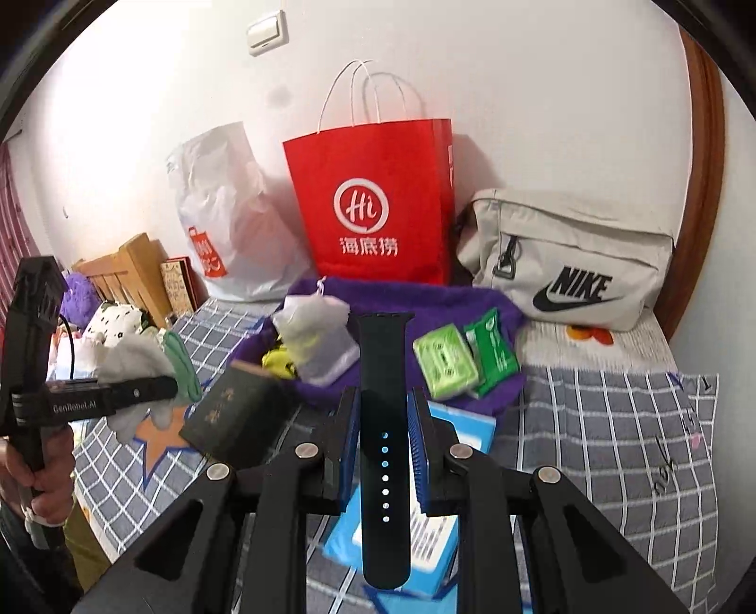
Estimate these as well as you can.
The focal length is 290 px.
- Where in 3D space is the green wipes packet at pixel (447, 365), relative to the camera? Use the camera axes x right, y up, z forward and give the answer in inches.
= 2.7, -1.9, 12.2
